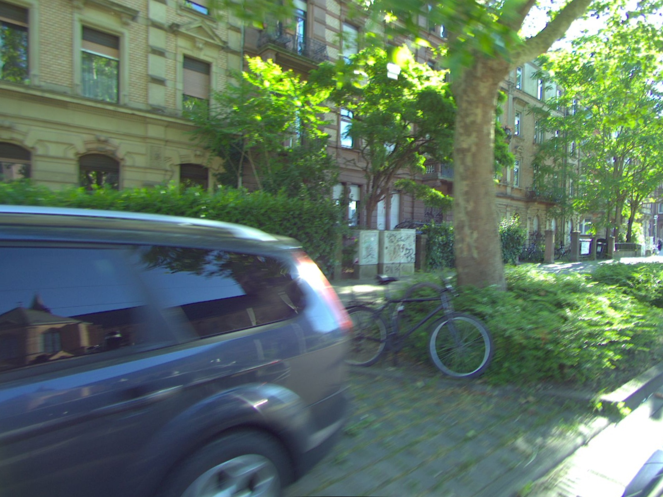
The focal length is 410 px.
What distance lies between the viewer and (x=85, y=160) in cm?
1324

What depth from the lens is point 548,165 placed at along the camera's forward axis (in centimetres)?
2968

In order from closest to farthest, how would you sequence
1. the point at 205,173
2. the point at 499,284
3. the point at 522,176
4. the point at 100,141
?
the point at 499,284 → the point at 100,141 → the point at 205,173 → the point at 522,176

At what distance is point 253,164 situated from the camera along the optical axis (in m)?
13.5

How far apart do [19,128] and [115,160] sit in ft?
8.50

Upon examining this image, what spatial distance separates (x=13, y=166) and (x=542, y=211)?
115ft

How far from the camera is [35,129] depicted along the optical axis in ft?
39.9

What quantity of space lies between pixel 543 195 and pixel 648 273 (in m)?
23.2

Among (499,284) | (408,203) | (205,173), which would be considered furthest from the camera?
(408,203)

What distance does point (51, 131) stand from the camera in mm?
12368

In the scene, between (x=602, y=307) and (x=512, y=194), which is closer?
(x=602, y=307)

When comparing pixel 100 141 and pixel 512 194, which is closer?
pixel 100 141

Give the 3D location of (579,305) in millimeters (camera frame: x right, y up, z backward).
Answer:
(2892, -642, -4742)

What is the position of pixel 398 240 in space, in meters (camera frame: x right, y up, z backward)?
(2.11, 0.26, -12.97)

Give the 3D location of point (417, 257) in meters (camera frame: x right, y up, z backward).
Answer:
(3.01, -0.31, -14.37)

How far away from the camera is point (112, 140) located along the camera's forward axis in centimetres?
1347

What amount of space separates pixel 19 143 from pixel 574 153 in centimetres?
3586

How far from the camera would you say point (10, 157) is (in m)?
12.0

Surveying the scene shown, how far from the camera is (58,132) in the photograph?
12487mm

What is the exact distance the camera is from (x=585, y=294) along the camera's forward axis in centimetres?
517

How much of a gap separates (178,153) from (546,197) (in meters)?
28.8

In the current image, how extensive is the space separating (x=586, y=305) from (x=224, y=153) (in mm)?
13558

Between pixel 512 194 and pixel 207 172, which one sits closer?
pixel 207 172
